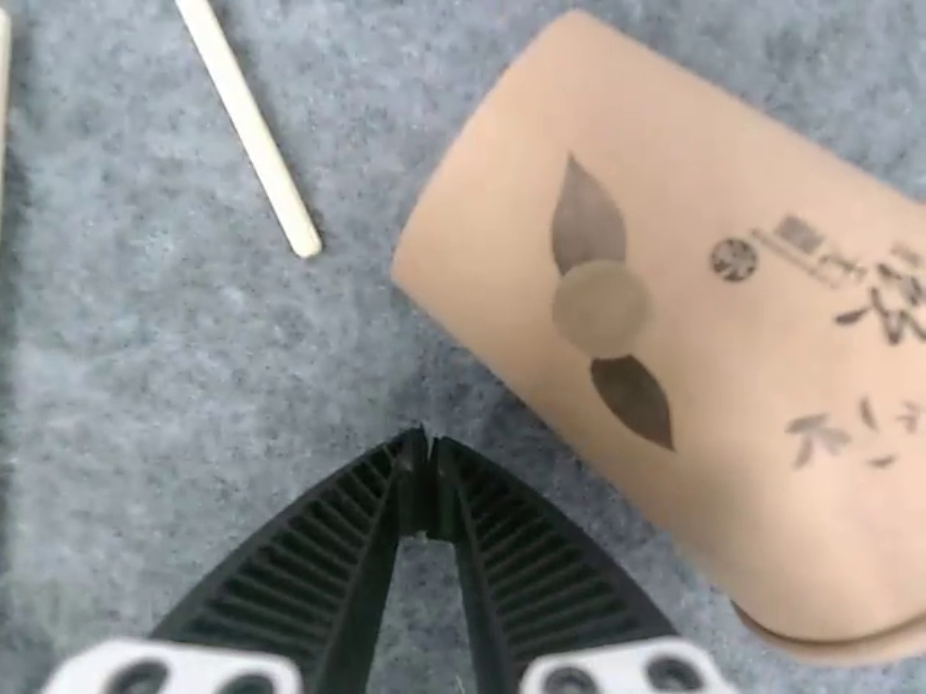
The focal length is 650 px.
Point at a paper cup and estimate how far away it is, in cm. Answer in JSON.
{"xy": [682, 331], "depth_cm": 8.4}
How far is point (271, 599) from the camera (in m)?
0.08
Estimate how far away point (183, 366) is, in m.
0.13
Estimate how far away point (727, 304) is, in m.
0.08
